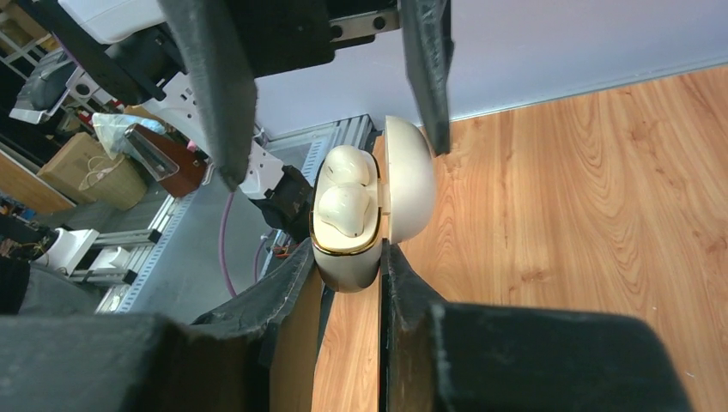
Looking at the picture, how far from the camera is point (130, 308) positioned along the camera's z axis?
77.9 centimetres

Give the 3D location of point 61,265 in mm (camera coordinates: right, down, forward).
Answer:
(-758, 157, 924)

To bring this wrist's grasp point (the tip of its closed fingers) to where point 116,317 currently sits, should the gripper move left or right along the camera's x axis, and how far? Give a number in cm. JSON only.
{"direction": "left", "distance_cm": 1.7}

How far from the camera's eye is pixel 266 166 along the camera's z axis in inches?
21.09

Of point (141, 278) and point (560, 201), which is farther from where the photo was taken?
point (141, 278)

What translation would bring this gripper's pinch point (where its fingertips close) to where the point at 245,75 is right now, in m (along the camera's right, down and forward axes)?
(-0.039, -0.068, -0.006)

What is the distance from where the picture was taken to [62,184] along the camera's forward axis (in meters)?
3.179

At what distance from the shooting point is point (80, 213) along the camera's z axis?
11.112 ft

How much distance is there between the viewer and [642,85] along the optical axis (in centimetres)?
55.7

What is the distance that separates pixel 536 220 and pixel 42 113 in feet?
2.516

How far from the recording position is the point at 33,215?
10.841 ft

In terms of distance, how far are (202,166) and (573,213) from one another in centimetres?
87.4

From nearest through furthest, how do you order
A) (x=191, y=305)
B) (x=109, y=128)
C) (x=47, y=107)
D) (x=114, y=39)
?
1. (x=114, y=39)
2. (x=47, y=107)
3. (x=191, y=305)
4. (x=109, y=128)

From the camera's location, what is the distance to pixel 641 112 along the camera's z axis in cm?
52.9

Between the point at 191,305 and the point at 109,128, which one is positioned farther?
the point at 109,128

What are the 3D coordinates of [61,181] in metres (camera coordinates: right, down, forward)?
(-2.579, -0.193, 3.146)

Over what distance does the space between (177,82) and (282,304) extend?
17.27 inches

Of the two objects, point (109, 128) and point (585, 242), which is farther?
point (109, 128)

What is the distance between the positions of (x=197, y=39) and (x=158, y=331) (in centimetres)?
9.9

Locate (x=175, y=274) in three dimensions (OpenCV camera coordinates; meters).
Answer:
(-0.395, 0.150, 0.783)

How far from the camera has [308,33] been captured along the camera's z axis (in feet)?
0.527

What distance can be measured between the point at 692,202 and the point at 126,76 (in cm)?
65.8

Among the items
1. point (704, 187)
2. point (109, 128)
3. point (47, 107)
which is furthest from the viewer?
point (109, 128)

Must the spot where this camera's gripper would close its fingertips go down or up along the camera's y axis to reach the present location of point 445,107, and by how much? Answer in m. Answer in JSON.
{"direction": "up", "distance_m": 0.047}

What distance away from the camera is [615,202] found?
0.465m

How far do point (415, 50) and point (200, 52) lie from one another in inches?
2.57

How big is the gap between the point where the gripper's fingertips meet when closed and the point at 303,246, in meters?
0.024
